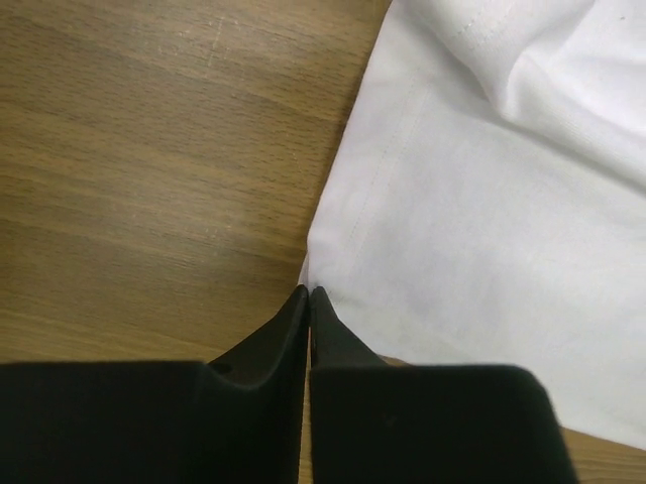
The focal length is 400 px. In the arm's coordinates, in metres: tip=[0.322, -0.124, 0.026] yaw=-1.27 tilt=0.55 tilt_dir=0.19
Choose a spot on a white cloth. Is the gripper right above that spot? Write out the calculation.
White cloth: at (478, 231)
Spot straight below the gripper: (307, 283)
Offset right in the picture ≈ 0.068 m
Offset up in the picture ≈ 0.021 m
Picture right, in the arm's axes = (cos(yaw), sin(yaw)) = (cos(-1.27), sin(-1.27)) = (0.296, -0.955)
Picture up, in the arm's axes = (-sin(yaw), cos(yaw)) = (0.955, 0.296)
Move = offset right × picture right + offset up × picture up = 0.068 × (0.296, -0.955) + 0.021 × (0.955, 0.296) = (0.040, -0.059) m
New position = tip + move = (0.322, -0.124) + (0.040, -0.059) = (0.362, -0.183) m
Length of the move = √(0.040² + (-0.059)²) = 0.071 m
Lined up (within 0.02 m)? 0.071 ≥ 0.02, so no
